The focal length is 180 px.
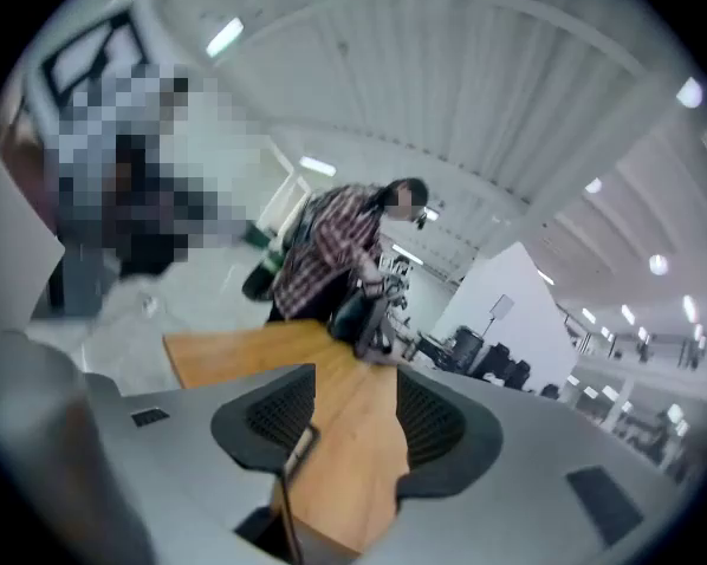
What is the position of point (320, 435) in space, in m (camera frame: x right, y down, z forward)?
(-0.060, 0.284, 0.273)

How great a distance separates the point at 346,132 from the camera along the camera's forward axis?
8.246 feet

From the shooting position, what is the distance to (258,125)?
3231 mm

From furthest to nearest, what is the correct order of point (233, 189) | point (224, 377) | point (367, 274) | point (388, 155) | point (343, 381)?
point (233, 189) > point (388, 155) > point (367, 274) > point (343, 381) > point (224, 377)

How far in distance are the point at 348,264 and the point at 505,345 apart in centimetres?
398.3

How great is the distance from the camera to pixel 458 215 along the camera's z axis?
292.1 cm

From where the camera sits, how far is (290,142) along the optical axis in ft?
12.510

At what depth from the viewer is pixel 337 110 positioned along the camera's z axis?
2146 millimetres

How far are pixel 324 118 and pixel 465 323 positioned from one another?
15.001 ft

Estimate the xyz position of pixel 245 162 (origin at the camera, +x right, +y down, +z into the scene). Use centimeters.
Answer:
(-276.8, -304.1, 362.7)

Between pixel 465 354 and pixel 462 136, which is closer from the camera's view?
pixel 462 136

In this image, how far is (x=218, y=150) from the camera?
2992mm

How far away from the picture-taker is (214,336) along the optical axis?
334 millimetres

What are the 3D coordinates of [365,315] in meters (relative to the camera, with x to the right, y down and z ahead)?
(0.055, 0.146, 0.792)

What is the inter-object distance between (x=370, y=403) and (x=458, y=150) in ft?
8.716

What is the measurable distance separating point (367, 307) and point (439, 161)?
7.918ft

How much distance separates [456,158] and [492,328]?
10.033 ft

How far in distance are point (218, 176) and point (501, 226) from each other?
19.803ft

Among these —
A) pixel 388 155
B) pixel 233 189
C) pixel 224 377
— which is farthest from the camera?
pixel 233 189

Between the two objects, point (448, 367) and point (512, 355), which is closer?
point (448, 367)

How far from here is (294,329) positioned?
60.2cm

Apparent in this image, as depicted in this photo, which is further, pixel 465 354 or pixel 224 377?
pixel 465 354

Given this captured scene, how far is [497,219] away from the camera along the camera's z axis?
2273mm
